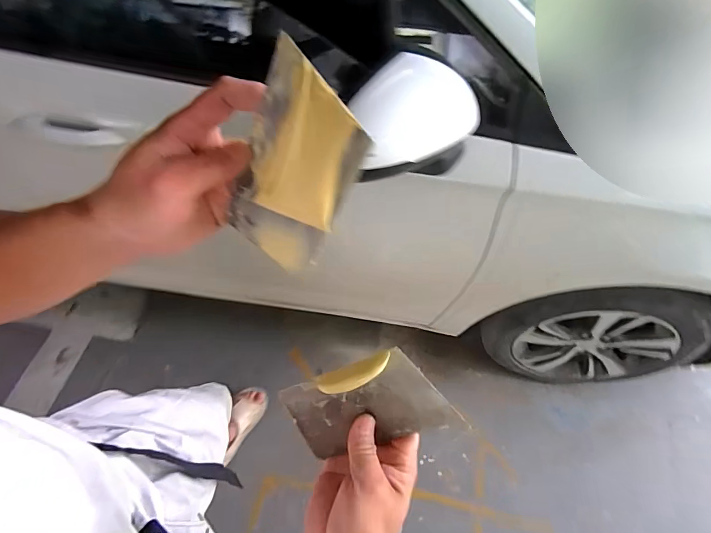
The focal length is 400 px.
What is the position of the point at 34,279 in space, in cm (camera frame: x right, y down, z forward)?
(-25.3, 1.0, 31.7)

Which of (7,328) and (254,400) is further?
(7,328)

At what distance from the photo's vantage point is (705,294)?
91.2 centimetres

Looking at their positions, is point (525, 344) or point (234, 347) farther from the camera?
point (234, 347)

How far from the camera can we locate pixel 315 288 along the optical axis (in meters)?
1.236

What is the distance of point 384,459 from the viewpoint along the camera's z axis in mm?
328

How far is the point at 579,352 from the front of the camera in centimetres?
130.9

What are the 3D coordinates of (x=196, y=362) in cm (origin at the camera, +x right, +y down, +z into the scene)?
(-62.7, 37.9, 158.0)

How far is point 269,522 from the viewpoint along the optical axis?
4.140ft

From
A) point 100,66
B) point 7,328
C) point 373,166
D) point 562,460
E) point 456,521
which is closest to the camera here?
point 373,166

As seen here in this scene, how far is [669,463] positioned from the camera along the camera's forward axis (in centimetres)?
140.6

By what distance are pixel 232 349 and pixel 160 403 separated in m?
0.965

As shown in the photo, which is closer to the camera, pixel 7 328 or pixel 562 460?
pixel 562 460

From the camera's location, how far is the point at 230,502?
1.303m

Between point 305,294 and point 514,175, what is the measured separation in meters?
0.718

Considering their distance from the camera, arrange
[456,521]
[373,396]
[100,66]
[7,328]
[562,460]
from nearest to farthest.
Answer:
[373,396]
[100,66]
[456,521]
[562,460]
[7,328]

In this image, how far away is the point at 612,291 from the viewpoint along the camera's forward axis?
976 mm

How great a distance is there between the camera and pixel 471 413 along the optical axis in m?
1.449

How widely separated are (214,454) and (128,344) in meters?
1.153

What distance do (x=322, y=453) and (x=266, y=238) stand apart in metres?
0.203

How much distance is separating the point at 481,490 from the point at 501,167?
1.095 m

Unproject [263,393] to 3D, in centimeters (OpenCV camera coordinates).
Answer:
(-33.1, 45.9, 144.2)

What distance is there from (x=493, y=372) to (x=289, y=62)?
1539 mm
